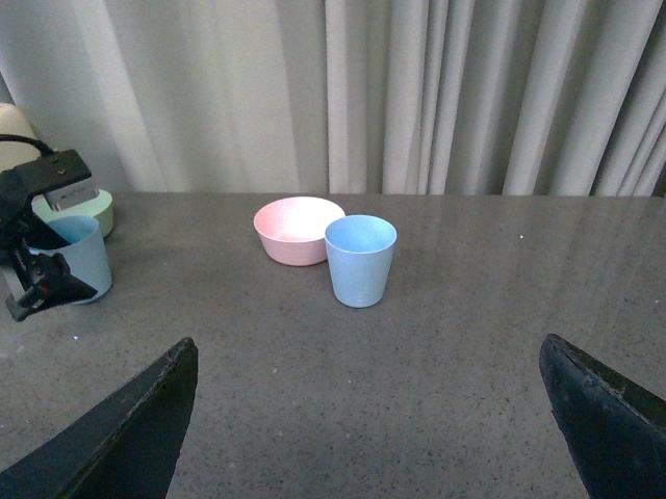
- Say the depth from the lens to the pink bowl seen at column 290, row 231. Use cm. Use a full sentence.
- The z-distance from the camera to the pink bowl seen at column 290, row 231 is 59.8 centimeters.
